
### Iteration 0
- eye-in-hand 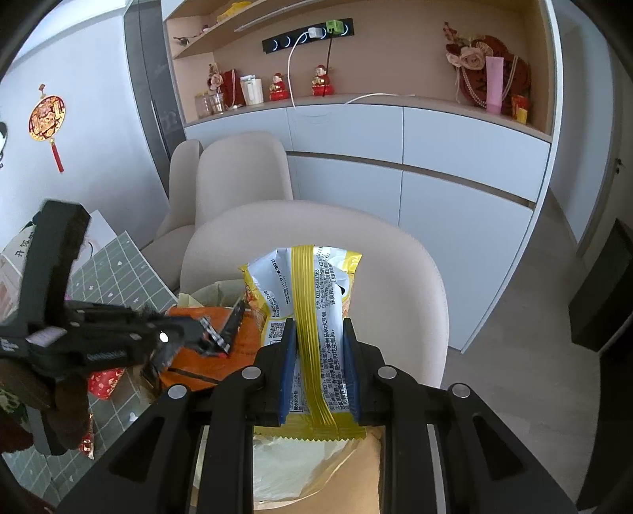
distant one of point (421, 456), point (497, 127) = point (497, 127)
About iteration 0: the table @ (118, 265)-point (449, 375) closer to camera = table @ (118, 265)
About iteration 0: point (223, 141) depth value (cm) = 76.0

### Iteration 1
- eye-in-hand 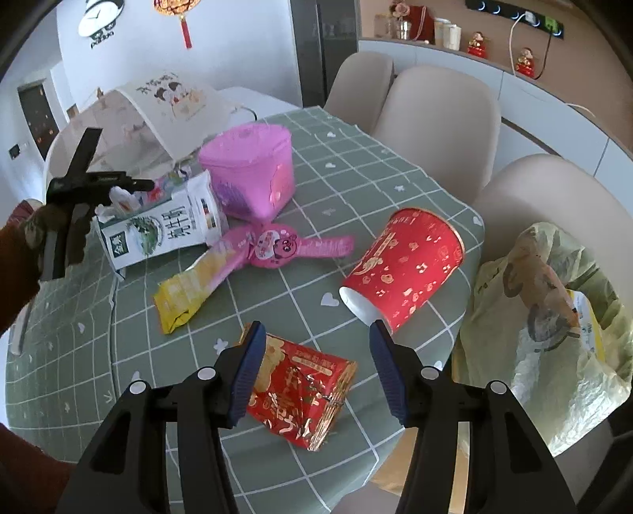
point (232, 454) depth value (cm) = 13.1
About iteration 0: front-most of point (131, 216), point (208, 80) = point (208, 80)
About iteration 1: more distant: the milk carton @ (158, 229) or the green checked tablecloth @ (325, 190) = green checked tablecloth

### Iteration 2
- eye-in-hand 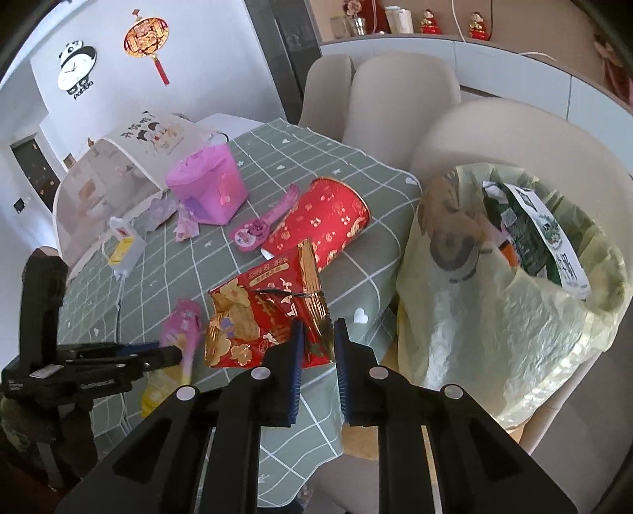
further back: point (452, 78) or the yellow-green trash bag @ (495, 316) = point (452, 78)
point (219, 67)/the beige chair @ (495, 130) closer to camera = beige chair @ (495, 130)
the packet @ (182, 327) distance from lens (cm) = 20.1

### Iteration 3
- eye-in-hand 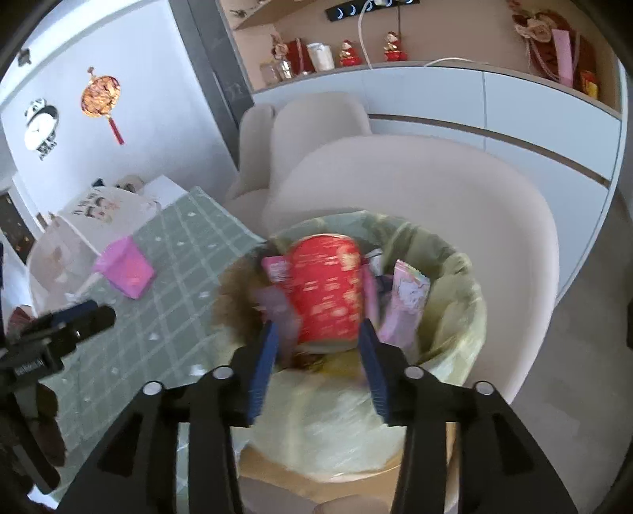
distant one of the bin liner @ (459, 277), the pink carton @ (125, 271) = pink carton

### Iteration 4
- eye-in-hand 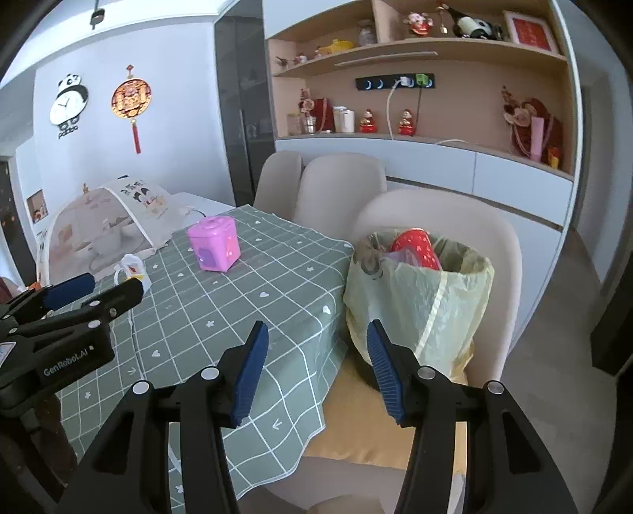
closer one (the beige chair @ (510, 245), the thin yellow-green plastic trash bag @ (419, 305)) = thin yellow-green plastic trash bag
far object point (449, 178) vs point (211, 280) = point (449, 178)
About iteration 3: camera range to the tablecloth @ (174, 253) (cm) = 40.4
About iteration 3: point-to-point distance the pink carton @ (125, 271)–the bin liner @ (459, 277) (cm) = 44.6
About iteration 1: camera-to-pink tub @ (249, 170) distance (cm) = 19.9
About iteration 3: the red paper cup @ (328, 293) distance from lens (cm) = 17.7
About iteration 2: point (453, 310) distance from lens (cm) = 14.3
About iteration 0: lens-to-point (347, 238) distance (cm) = 25.5
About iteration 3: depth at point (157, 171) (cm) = 166.5
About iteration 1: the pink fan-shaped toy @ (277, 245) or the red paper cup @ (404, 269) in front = red paper cup
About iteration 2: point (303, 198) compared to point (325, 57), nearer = point (303, 198)
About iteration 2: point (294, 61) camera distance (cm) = 124.2
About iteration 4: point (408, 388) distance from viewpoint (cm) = 7.2
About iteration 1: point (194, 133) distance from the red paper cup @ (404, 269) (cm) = 53.8
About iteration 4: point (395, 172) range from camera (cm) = 100.4
